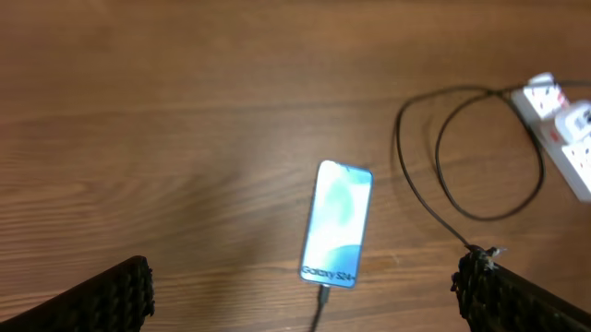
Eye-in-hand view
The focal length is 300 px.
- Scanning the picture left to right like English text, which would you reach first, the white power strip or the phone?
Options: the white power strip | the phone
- the phone
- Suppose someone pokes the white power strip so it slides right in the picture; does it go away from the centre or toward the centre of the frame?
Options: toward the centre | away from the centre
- away from the centre
